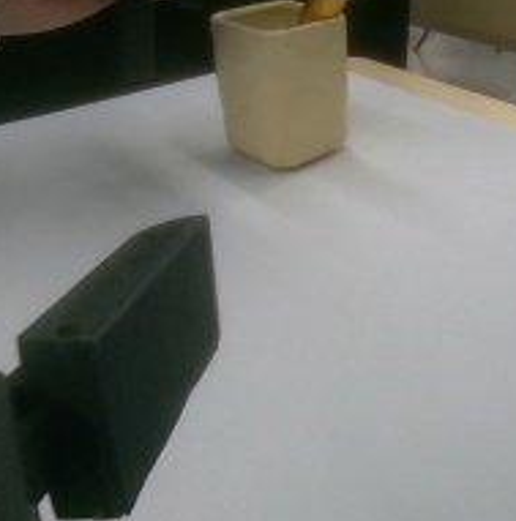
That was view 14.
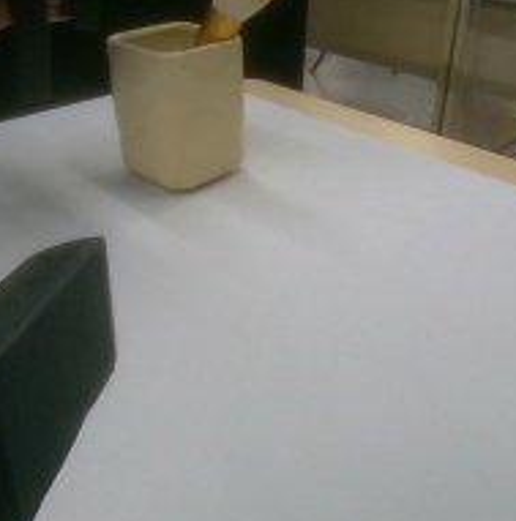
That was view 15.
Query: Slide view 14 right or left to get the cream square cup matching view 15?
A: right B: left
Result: B
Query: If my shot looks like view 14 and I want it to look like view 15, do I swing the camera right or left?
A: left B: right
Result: B
